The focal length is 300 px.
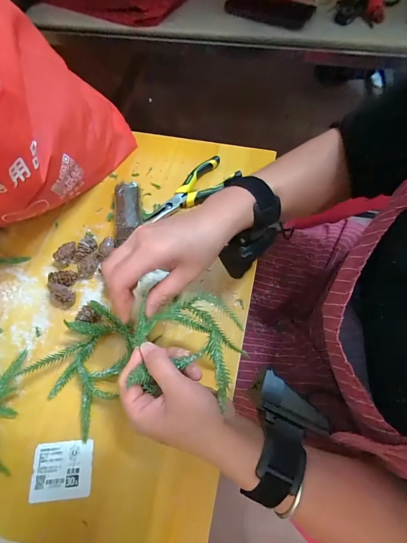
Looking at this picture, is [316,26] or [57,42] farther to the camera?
[57,42]

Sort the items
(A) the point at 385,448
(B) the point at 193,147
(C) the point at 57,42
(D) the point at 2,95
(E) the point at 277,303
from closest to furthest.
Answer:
(A) the point at 385,448
(D) the point at 2,95
(E) the point at 277,303
(B) the point at 193,147
(C) the point at 57,42

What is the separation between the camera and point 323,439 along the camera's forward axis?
25.7 centimetres

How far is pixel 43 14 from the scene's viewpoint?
62.5cm

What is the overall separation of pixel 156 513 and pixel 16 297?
296mm

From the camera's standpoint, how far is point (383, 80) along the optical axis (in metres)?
0.615

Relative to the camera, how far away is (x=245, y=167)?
54.1 cm

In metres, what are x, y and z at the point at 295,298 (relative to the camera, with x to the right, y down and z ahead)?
(0.137, 0.039, 0.445)

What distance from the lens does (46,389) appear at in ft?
1.109

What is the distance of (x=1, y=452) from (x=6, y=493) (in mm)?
38

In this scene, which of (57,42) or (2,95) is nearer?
(2,95)

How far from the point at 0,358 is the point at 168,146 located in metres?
0.401

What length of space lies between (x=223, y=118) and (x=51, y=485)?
34.15 inches

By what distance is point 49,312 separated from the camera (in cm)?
37.7

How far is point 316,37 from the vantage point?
1.920ft

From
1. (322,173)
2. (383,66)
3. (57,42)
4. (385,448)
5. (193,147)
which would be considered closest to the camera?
(385,448)

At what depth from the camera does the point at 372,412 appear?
0.221m

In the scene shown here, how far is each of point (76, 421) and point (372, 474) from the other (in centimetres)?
28.4

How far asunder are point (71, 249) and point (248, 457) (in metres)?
0.323

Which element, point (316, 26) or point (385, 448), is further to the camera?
point (316, 26)

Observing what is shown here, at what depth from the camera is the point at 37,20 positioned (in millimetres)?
625

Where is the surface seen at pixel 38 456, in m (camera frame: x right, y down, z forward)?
(-0.168, 0.188, 0.304)

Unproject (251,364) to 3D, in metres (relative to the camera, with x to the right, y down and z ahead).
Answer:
(0.061, 0.117, 0.379)
